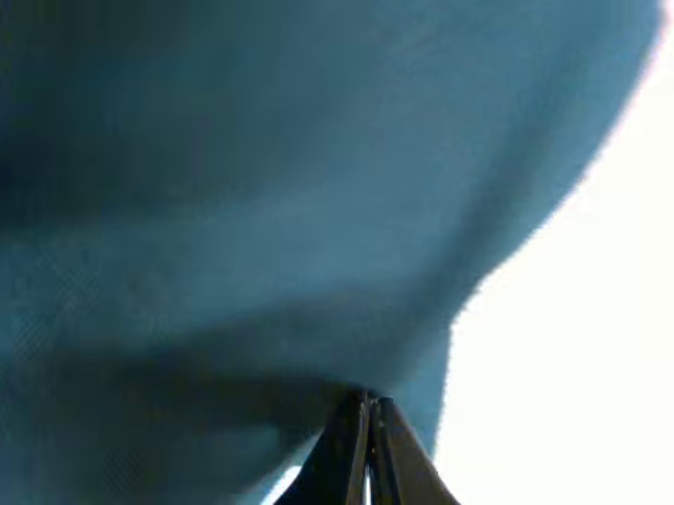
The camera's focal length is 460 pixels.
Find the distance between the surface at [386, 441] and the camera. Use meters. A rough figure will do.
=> Around 0.07 meters.
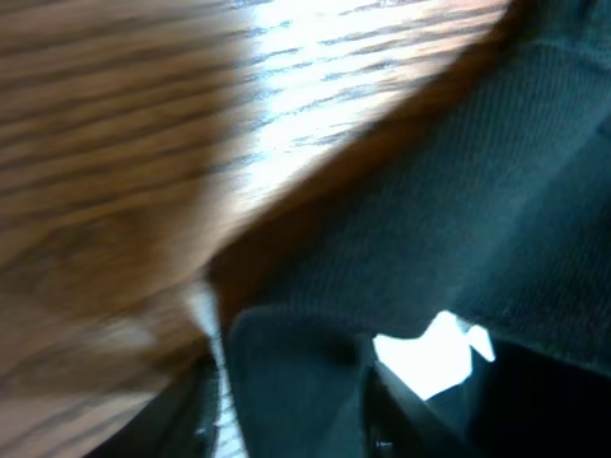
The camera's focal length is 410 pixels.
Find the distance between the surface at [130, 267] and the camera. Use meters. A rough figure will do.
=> Around 0.08 meters.
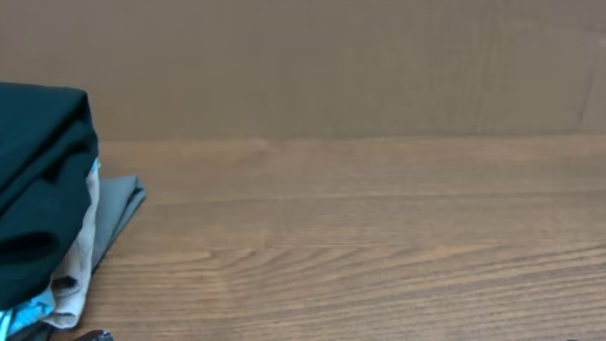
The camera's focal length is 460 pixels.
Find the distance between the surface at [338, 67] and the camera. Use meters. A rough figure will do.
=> Around 0.57 meters.
